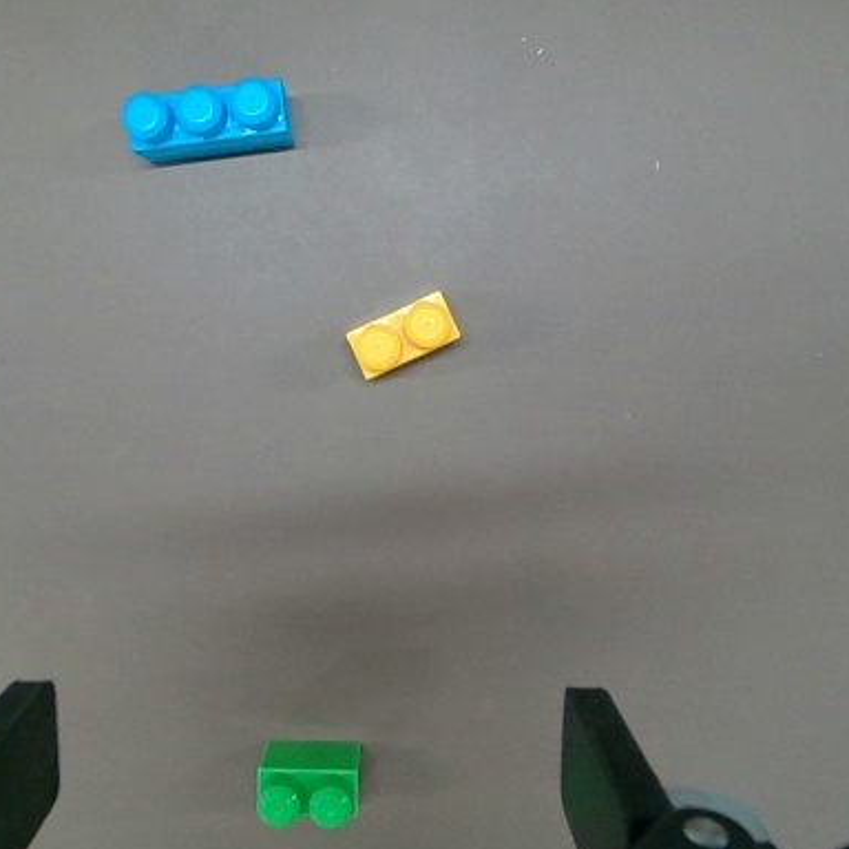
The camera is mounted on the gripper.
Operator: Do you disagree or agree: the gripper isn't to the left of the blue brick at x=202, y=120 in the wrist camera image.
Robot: agree
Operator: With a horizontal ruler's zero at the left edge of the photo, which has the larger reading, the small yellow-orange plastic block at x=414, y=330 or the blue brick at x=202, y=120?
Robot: the small yellow-orange plastic block
